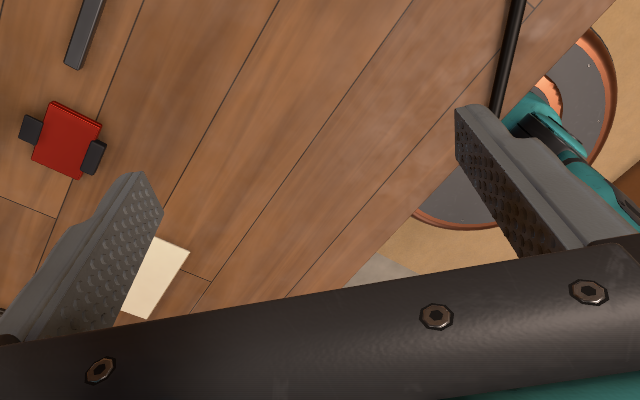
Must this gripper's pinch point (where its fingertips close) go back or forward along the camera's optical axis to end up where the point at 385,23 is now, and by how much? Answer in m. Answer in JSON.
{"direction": "forward", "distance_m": 0.313}

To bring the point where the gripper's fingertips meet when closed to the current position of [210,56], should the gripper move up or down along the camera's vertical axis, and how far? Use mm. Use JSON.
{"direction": "up", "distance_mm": 151}

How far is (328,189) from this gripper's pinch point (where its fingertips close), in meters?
0.43

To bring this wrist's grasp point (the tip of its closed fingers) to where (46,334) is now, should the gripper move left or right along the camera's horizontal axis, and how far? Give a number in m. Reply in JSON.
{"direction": "left", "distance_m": 0.054}

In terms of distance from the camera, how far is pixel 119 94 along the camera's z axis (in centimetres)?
49.8

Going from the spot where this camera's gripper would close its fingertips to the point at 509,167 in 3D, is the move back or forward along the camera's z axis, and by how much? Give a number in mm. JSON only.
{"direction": "back", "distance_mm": 45}

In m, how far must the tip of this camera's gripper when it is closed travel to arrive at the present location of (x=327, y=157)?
0.41

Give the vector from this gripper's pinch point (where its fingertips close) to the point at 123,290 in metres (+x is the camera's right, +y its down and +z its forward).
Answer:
(-0.051, 0.040, -0.028)

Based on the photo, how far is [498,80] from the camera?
19.41 inches

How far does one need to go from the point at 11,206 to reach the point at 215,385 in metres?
0.67

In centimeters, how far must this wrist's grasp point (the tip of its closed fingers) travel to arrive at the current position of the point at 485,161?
6.4

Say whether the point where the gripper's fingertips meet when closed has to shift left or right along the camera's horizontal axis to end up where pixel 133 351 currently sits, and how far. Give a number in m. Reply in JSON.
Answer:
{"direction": "left", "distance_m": 0.022}

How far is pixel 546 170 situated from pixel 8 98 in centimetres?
59.0

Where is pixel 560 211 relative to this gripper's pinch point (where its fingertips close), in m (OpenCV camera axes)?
(0.058, 0.016, -0.063)

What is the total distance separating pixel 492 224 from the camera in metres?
1.16

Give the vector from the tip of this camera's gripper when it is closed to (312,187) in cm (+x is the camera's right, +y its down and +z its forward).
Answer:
(-0.3, -0.4, 43.1)

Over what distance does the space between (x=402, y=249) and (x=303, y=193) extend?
49.37 inches

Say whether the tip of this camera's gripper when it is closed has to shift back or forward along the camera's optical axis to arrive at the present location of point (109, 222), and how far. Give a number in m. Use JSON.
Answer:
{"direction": "back", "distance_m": 0.027}

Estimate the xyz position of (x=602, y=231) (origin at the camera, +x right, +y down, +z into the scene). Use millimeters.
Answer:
(55, 6, 82)

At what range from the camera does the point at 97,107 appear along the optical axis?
0.51m
